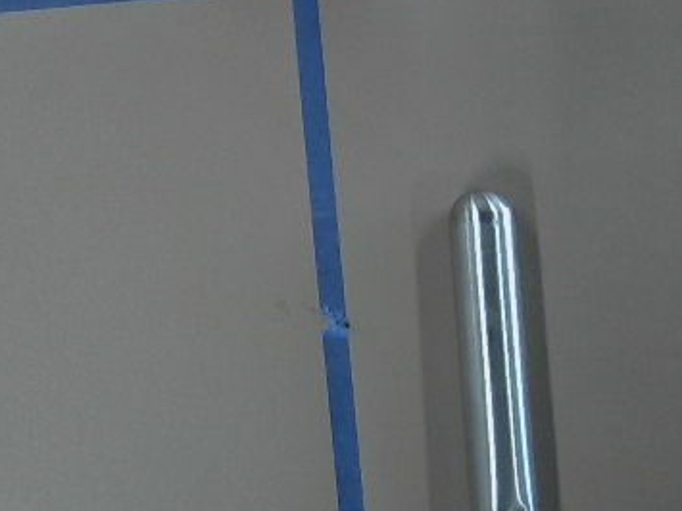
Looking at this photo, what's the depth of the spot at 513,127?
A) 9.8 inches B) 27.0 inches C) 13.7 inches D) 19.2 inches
C)
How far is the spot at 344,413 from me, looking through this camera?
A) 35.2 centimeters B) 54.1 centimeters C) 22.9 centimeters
A)
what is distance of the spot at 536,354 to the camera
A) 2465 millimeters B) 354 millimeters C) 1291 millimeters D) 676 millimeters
B)
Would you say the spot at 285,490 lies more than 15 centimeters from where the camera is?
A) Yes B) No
A)
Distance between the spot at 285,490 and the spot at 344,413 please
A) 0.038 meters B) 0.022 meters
A)
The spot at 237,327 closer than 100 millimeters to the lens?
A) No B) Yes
A)
